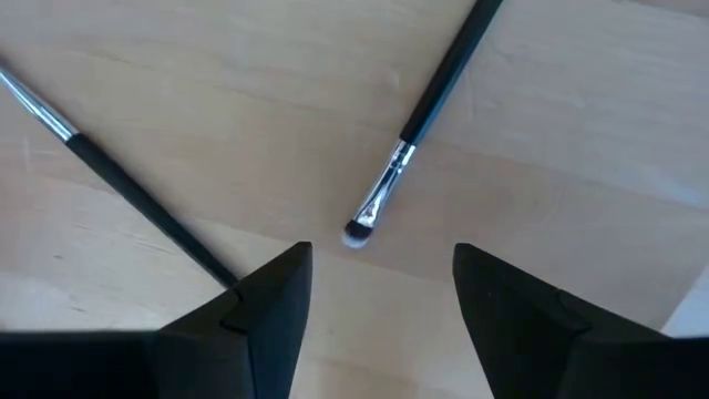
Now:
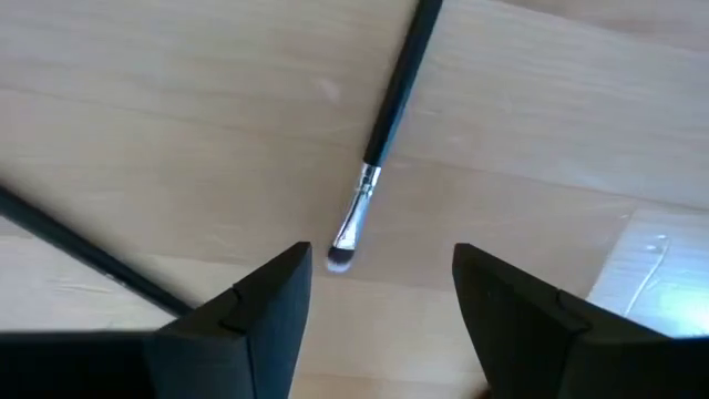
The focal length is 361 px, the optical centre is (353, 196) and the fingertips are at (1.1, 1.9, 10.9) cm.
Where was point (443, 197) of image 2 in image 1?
[487, 190]
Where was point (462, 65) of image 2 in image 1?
[527, 55]
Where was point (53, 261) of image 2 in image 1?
[131, 217]
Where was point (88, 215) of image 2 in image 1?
[162, 179]
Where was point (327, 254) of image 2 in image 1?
[344, 226]
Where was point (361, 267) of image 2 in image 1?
[380, 251]
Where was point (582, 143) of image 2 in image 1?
[665, 147]
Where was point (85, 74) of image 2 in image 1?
[176, 50]
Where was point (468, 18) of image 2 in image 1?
[539, 6]
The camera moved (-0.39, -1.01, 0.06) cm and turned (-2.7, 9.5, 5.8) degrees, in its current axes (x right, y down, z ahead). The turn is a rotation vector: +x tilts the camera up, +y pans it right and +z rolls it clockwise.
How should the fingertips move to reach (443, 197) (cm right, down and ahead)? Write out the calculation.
Same point in image 1: (487, 190)
Lens distortion: small
Corrected for the turn = (487, 190) rotated by (2.7, -9.5, -5.8) degrees = (421, 164)
Shift in y = 164 - 197 = -33 px
Pixels from centre = 164 - 196 = -32 px
Depth = (focal length * move down - pixels from centre * move ahead) / shift = (361 * (-1.01) - (-32) * 0.06) / (-33) = (-364.61 - (-1.92)) / (-33) = -362.69 / (-33) = 11.0 cm
Right of the camera = (x - centre x) * depth / focal length = (443 - 353) * 11.0 / 361 = 2.7 cm
Down from the camera = (y - centre y) * depth / focal length = (197 - 196) * 11.0 / 361 = 0.0 cm
From the fingertips = (right, down, depth) - fingertips = (2.7, 0.0, 11.0) - (1.1, 1.9, 10.9) = (1.6, -1.9, 0.1) cm
If I closed now, would that point be between the fingertips? maybe
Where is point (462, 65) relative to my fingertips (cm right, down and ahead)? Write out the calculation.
Same point in image 1: (527, 55)
Lens distortion: small
Corrected for the turn = (527, 55) rotated by (2.7, -9.5, -5.8) degrees = (446, 31)
Shift in y = 31 - 65 = -34 px
Pixels from centre = 31 - 196 = -165 px
Depth = (focal length * move down - pixels from centre * move ahead) / shift = (361 * (-1.01) - (-165) * 0.06) / (-34) = (-364.61 - (-9.9)) / (-34) = -354.71 / (-34) = 10.4 cm
Right of the camera = (x - centre x) * depth / focal length = (462 - 353) * 10.4 / 361 = 3.1 cm
Down from the camera = (y - centre y) * depth / focal length = (65 - 196) * 10.4 / 361 = -3.8 cm
From the fingertips = (right, down, depth) - fingertips = (3.1, -3.8, 10.4) - (1.1, 1.9, 10.9) = (2.0, -5.7, -0.5) cm
If I closed now, would that point be between the fingertips? no
